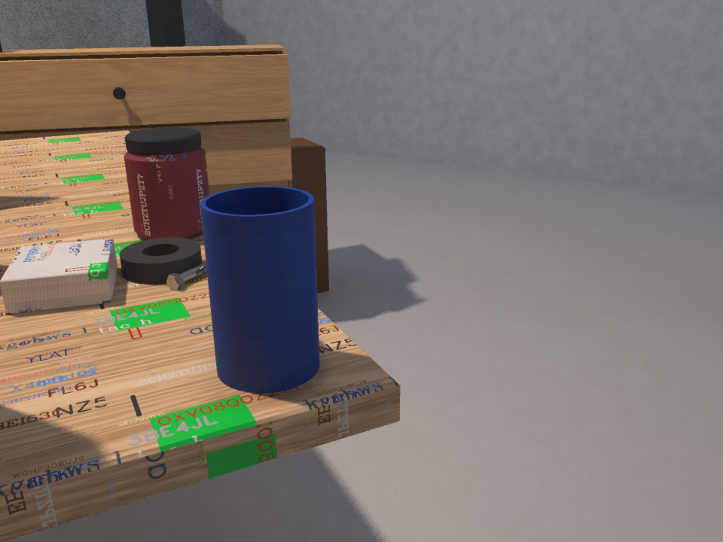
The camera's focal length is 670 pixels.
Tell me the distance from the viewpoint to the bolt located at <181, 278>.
I'd say 55.6 cm.
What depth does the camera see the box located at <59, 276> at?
About 51.4 cm.
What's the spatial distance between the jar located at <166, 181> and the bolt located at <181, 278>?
Best guess: 13.4 cm.
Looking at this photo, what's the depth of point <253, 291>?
It's 38.2 cm away.
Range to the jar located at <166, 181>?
Roughly 64.5 cm from the viewpoint.
